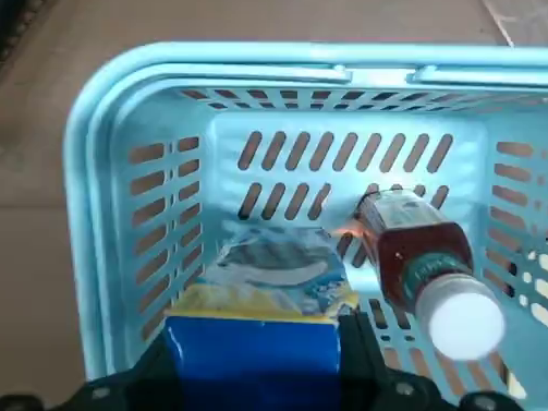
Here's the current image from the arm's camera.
Of the spot at pixel (211, 29) and the spot at pixel (133, 53), which lies nearer to the camera?

the spot at pixel (133, 53)

What is the distance between the camera and the shopping basket seen at (271, 69) in cm?

about 20.7 cm

At what distance from the camera does the Oriental Leaf bottle seen at (425, 270) appear in cm?

about 23.2 cm

Is the spot at pixel (46, 205) or the spot at pixel (475, 82) the nearer one?

the spot at pixel (475, 82)

How far is the spot at pixel (264, 395) from me, looking through this camera in cm?

about 11.3 cm

